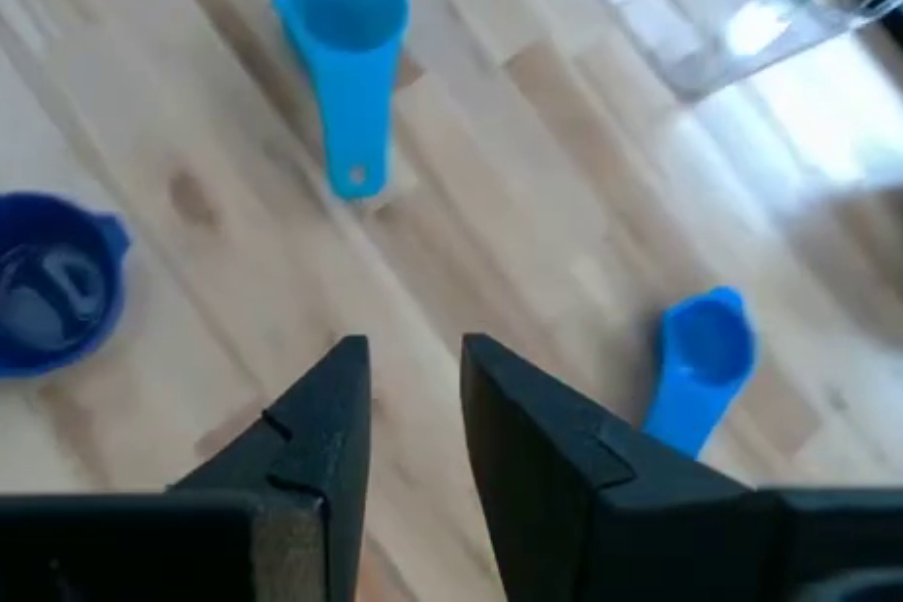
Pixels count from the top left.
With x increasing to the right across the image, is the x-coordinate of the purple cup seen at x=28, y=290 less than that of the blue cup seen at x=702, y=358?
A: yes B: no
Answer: A
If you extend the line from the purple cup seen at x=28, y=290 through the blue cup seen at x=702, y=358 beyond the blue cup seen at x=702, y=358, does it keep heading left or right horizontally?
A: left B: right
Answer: B
